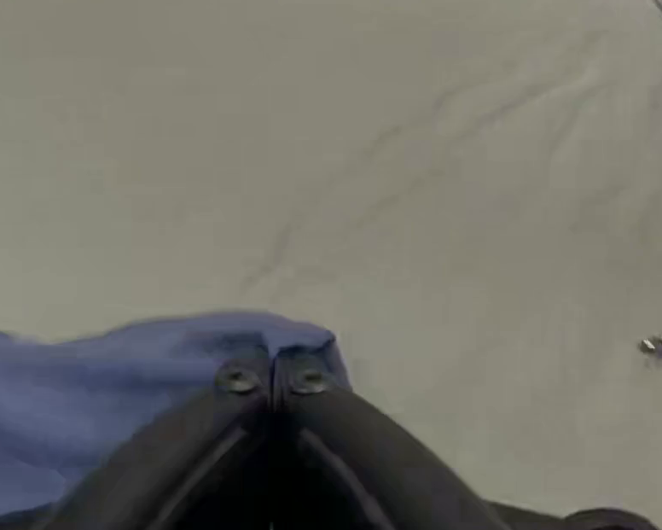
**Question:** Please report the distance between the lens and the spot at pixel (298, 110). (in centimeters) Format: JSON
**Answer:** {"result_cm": 38.7}

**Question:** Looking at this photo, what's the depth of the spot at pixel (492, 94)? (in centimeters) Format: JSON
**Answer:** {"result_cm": 42.1}

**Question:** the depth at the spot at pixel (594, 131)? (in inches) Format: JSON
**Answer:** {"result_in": 15.9}

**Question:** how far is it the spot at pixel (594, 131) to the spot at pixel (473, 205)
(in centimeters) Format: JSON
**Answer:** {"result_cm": 17.2}

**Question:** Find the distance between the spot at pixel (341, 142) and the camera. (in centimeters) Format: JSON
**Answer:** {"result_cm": 37.0}

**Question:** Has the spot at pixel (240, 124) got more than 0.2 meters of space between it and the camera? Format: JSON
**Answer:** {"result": true}

